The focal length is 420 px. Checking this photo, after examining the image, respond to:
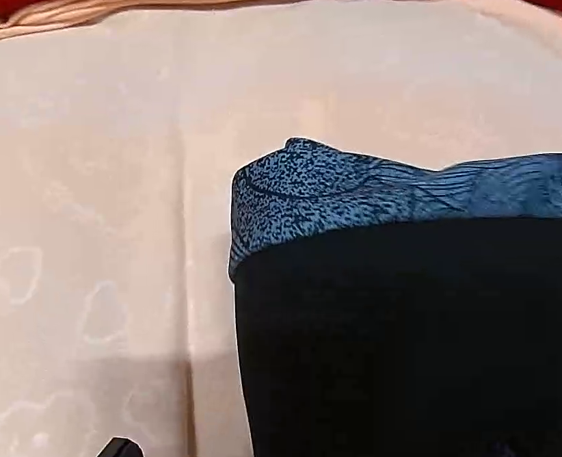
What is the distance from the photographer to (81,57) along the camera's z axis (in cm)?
29.0

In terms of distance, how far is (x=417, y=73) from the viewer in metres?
0.302

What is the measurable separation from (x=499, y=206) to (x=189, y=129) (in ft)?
0.624

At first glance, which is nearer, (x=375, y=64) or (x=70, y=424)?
(x=70, y=424)

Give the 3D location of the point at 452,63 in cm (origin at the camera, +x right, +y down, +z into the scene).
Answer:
(13.4, -14.2, 31.3)

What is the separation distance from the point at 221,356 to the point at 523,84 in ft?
1.065

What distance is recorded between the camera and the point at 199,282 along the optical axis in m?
0.228

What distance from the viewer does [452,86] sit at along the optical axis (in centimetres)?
30.0

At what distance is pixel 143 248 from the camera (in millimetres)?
233

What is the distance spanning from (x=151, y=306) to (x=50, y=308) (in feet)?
0.201

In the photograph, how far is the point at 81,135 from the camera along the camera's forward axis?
26.0 centimetres

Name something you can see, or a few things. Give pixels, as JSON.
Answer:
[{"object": "pants", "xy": [478, 400]}]

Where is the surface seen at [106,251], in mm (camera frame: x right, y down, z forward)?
(-100, 10, 230)

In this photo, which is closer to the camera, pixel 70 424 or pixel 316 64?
pixel 70 424

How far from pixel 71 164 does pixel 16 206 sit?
4.5 cm

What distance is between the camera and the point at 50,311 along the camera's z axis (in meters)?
0.213

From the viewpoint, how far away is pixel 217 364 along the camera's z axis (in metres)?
0.213

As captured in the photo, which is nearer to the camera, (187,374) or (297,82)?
(187,374)
